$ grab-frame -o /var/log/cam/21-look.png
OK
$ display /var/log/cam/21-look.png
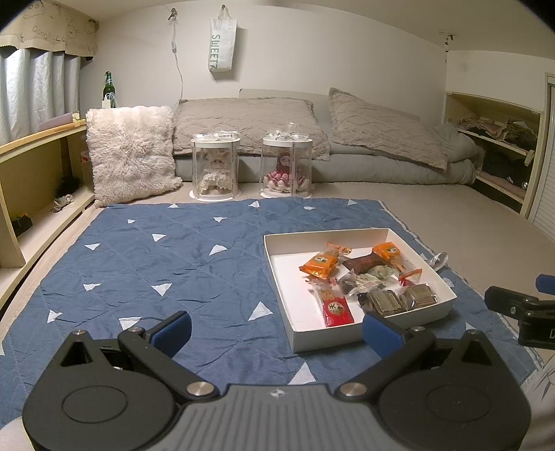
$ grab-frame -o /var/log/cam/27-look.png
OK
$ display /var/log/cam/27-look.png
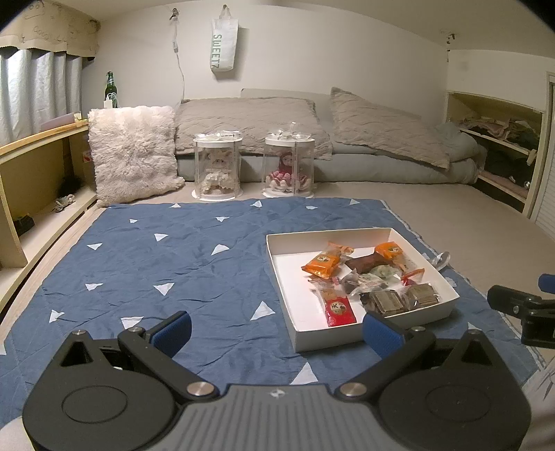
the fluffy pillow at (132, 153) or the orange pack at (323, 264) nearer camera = orange pack
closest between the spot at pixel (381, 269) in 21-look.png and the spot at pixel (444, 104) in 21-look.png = spot at pixel (381, 269) in 21-look.png
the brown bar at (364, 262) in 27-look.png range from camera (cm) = 54
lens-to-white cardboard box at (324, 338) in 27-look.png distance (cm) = 35
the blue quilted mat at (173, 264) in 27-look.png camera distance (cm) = 54
